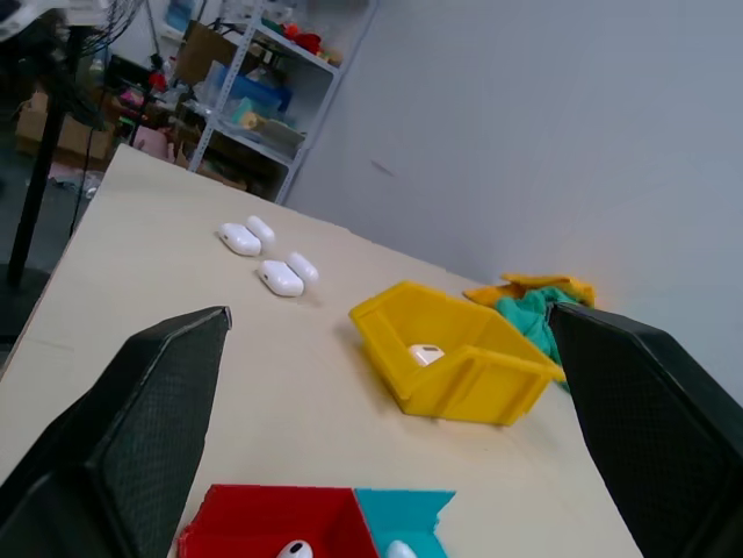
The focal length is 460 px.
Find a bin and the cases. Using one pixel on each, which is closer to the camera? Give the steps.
Bin: at (452, 356), depth ~ 38.2 cm
Cases: at (282, 279), depth ~ 49.3 cm
Compare the depths: 38.2 < 49.3
Closer to the camera: bin
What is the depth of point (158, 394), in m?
0.066
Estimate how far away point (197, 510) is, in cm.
20.3
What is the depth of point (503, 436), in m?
0.459
